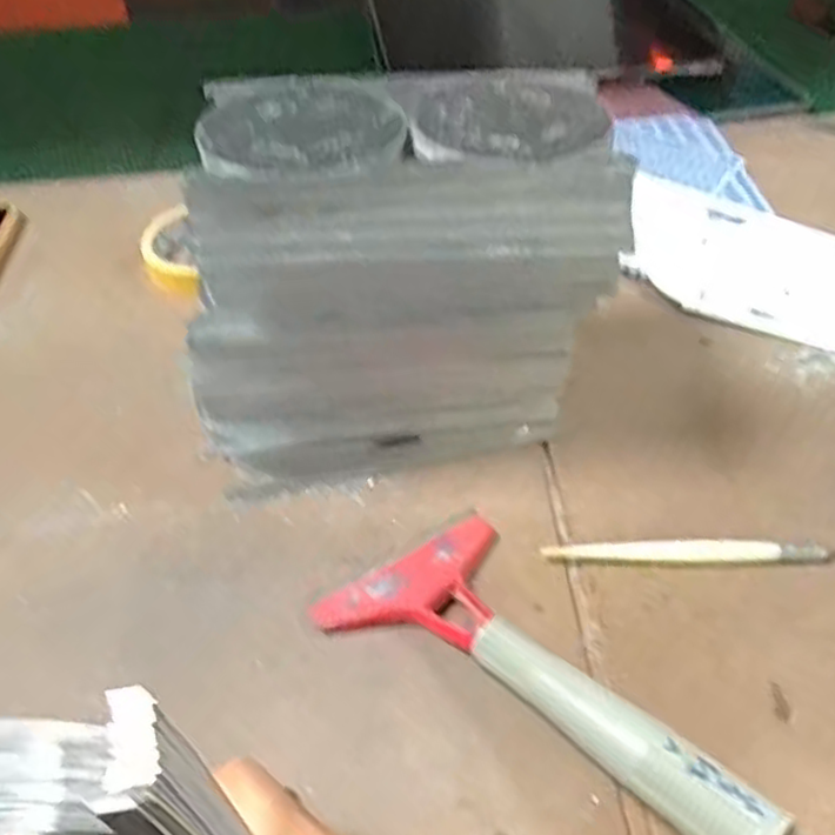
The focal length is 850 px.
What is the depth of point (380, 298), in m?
0.388
